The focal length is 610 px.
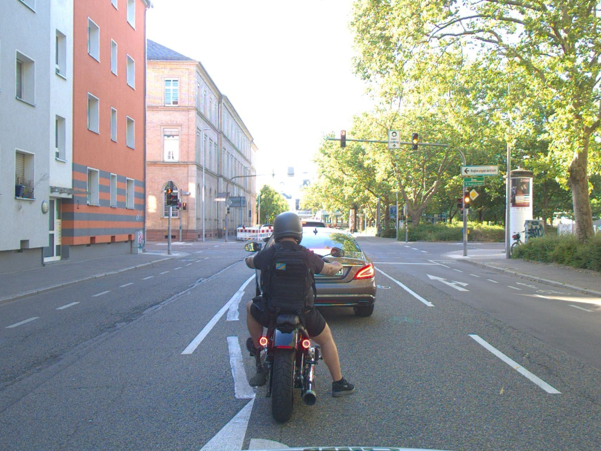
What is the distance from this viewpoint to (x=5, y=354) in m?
7.55

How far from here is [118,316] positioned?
10.5 metres

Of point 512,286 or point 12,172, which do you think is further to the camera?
point 12,172

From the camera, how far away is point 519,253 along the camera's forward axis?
25595mm

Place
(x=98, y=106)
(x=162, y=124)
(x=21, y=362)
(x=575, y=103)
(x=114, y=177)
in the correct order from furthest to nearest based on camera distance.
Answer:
1. (x=162, y=124)
2. (x=114, y=177)
3. (x=98, y=106)
4. (x=575, y=103)
5. (x=21, y=362)

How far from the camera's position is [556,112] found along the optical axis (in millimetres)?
20225

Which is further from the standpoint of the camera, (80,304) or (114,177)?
(114,177)

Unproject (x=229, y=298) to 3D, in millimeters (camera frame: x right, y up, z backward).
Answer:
(-1473, -1453, -12675)

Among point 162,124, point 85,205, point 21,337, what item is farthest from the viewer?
point 162,124

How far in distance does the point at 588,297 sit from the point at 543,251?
389 inches

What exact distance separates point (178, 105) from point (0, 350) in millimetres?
42523

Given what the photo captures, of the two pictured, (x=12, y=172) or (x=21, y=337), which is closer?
(x=21, y=337)

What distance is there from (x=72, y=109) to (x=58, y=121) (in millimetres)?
807

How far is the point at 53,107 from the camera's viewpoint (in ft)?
66.9

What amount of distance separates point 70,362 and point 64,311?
4.38 metres

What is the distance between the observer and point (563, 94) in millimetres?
18425

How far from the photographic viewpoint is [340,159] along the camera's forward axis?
74.3 meters

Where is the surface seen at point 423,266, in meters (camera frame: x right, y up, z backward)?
(4.70, -1.48, -23.01)

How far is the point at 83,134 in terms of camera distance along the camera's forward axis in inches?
903

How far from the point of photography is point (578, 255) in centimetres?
2000

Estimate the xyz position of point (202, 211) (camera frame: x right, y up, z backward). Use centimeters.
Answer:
(-830, 111, -5162)

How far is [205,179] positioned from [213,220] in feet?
17.6

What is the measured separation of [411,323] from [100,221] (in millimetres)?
18389
